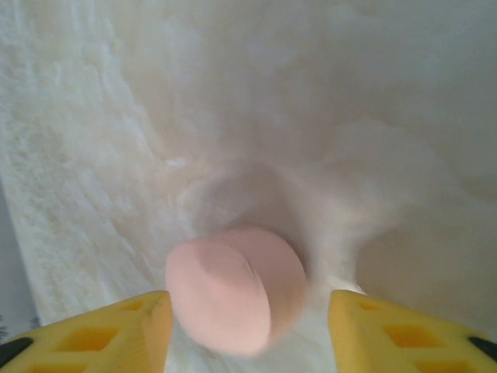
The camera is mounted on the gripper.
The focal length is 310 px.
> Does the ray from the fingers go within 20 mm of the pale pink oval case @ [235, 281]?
Yes.
